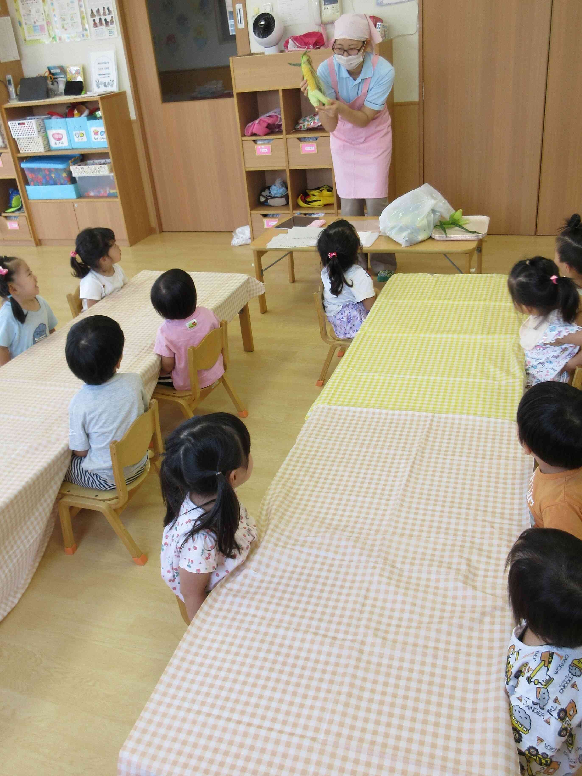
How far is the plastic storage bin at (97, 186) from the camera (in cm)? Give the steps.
Opposite edges: (78, 188), (115, 184)
Physical size: about 33.1 cm
Size in the image = sqrt((115 - 78)^2 + (188 - 184)^2) = 37 px
Focal length: about 630 px
Depth = focal length * physical size / size in the image = 630 * 33.1 / 37 = 563.6 cm
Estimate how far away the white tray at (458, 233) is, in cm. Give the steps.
Opposite edges: (432, 230), (488, 230)
Physical size: about 30.4 cm
Size in the image = 488 - 432 = 56 px
Depth = focal length * physical size / size in the image = 630 * 30.4 / 56 = 342.0 cm
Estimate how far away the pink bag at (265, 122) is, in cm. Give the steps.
Opposite edges: (244, 129), (281, 121)
Physical size: about 28.7 cm
Size in the image = sqrt((281 - 244)^2 + (129 - 121)^2) = 38 px
Depth = focal length * physical size / size in the image = 630 * 28.7 / 38 = 475.8 cm
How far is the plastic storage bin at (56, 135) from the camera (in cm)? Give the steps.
Opposite edges: (54, 117), (60, 149)
Physical size: about 27.4 cm
Size in the image = sqrt((60 - 54)^2 + (149 - 117)^2) = 33 px
Depth = focal length * physical size / size in the image = 630 * 27.4 / 33 = 523.1 cm
